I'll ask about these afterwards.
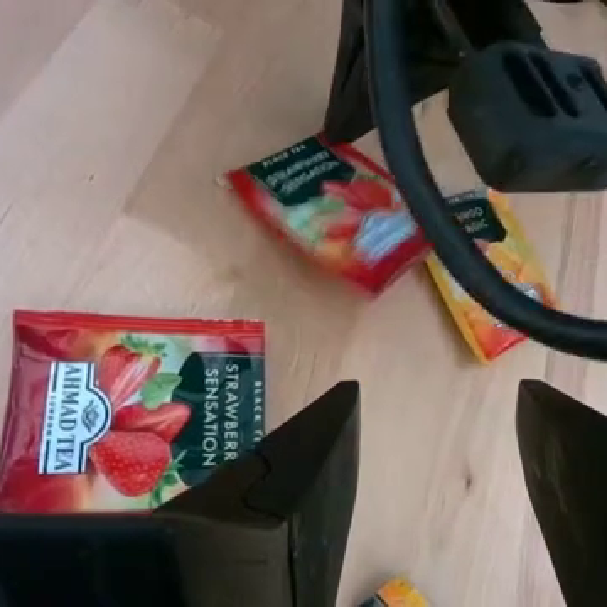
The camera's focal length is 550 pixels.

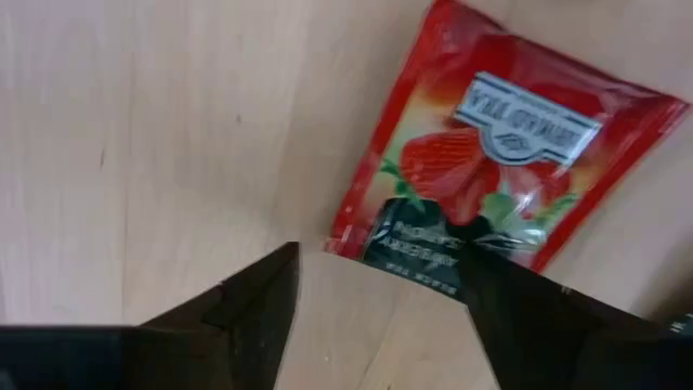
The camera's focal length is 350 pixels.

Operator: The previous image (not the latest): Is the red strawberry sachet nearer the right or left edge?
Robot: Left
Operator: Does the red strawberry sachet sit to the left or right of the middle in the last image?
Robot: Right
